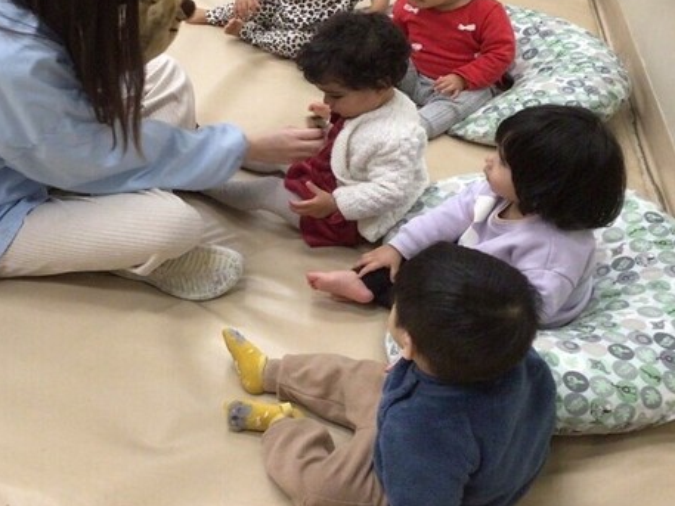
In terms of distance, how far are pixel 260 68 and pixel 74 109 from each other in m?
1.01

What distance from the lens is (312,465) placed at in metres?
1.46

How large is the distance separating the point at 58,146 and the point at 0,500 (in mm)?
556

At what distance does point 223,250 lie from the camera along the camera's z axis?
1856 mm

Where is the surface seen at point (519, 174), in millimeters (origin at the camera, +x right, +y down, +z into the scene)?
(271, -119, 1559)

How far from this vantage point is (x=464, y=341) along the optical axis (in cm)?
121

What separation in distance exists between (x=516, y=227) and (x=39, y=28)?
2.65 ft

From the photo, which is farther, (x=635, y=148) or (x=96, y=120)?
(x=635, y=148)

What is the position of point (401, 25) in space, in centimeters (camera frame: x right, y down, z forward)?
(15, -54, 239)

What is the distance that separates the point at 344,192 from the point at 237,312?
0.97 feet

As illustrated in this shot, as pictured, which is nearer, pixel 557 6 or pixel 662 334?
pixel 662 334

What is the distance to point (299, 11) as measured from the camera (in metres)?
2.54

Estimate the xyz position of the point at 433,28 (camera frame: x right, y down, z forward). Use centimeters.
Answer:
(22, -52, 235)

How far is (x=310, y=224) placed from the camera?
6.43ft

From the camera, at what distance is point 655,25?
8.21ft

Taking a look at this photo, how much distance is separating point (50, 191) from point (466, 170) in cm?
91

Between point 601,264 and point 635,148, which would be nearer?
point 601,264

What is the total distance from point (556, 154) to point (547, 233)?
14 centimetres

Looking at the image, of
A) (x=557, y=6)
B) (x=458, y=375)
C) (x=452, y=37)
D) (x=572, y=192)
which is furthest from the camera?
(x=557, y=6)

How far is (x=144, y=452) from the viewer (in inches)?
60.1

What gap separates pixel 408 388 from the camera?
1.30 metres

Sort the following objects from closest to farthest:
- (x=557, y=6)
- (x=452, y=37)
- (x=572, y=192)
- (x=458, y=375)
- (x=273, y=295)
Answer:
(x=458, y=375)
(x=572, y=192)
(x=273, y=295)
(x=452, y=37)
(x=557, y=6)

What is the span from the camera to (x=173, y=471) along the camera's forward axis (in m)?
1.50
